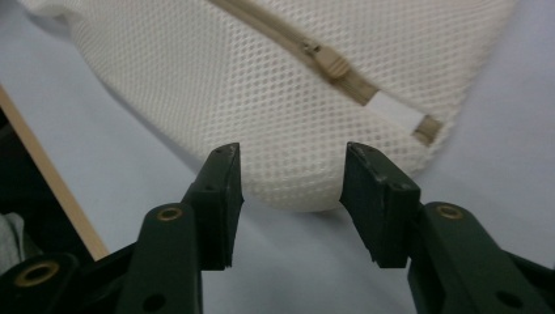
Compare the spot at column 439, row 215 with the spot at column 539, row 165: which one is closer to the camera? The spot at column 439, row 215
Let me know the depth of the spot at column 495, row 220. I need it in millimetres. 116 millimetres
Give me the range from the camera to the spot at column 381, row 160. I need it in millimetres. 89 millimetres
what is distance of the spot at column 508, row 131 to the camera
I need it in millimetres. 130 millimetres
